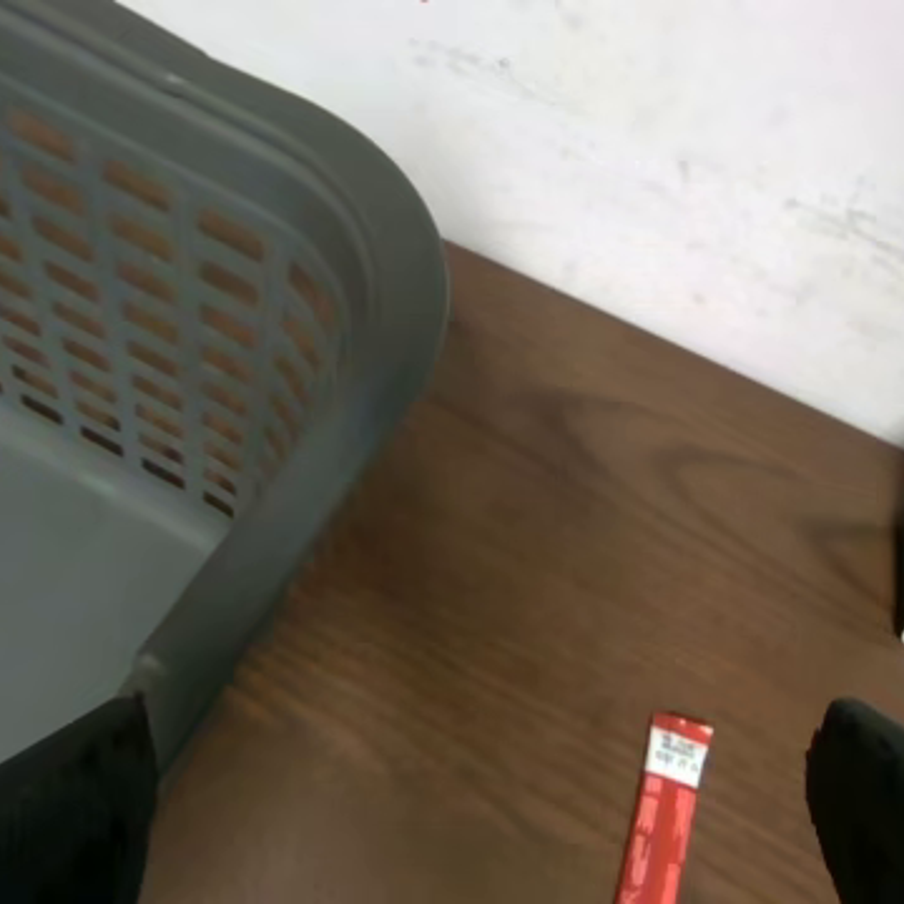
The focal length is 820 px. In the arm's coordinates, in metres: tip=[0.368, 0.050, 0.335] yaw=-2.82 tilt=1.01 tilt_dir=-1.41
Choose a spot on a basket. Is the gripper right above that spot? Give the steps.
Basket: at (59, 272)
Going straight down, the gripper lands at: (300, 882)
Gap right in the image ≈ -0.129 m
Gap up in the image ≈ 0.207 m
Image right, in the arm's axes = (cos(yaw), sin(yaw)) = (cos(-2.82), sin(-2.82)) = (-0.949, -0.316)
Image up, in the arm's axes = (-sin(yaw), cos(yaw)) = (0.316, -0.949)
Move = gap right × image right + gap up × image up = -0.129 × (-0.949, -0.316) + 0.207 × (0.316, -0.949) = (0.188, -0.156) m
New position = tip + move = (0.368, 0.050) + (0.188, -0.156) = (0.556, -0.106) m
Distance to move = √(0.188² + (-0.156)²) = 0.244 m
Lined up (within 0.02 m)? 0.244 ≥ 0.02, so no
